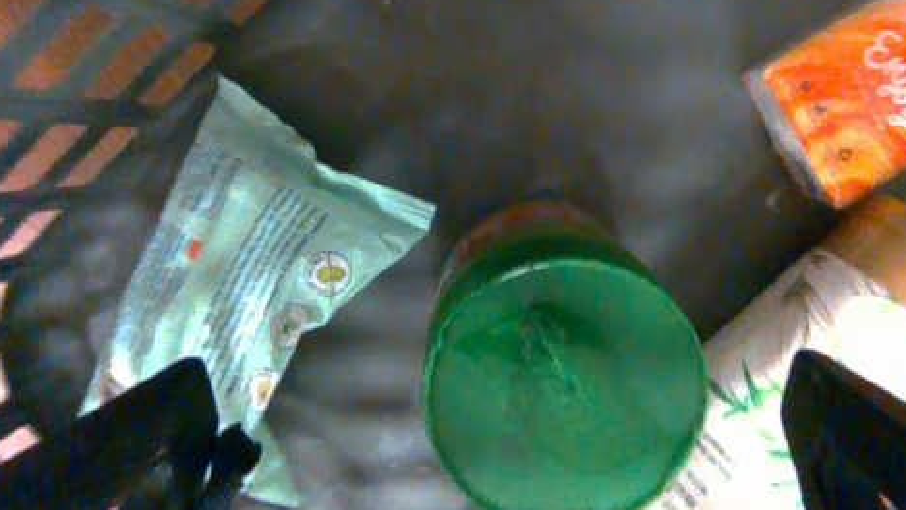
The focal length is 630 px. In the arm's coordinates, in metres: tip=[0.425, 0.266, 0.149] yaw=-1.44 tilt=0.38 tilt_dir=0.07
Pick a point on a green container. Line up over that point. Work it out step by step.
Green container: pixel (565, 360)
Going straight down, the gripper lands at: (496, 301)
Offset right in the picture: about 0.016 m
Offset up in the picture: about -0.014 m
Picture right, in the arm's axes = (cos(yaw), sin(yaw)) = (cos(-1.44), sin(-1.44)) = (0.130, -0.991)
Picture up, in the arm's axes = (-sin(yaw), cos(yaw)) = (0.991, 0.130)
Move = offset right * picture right + offset up * picture up = 0.016 * (0.130, -0.991) + (-0.014) * (0.991, 0.130) = (-0.012, -0.018) m
New position = tip + move = (0.425, 0.266) + (-0.012, -0.018) = (0.413, 0.248) m
Length of the move = sqrt((-0.012)^2 + (-0.018)^2) = 0.022 m
Lined up to begin with (within 0.02 m)? 0.022 >= 0.02, so no
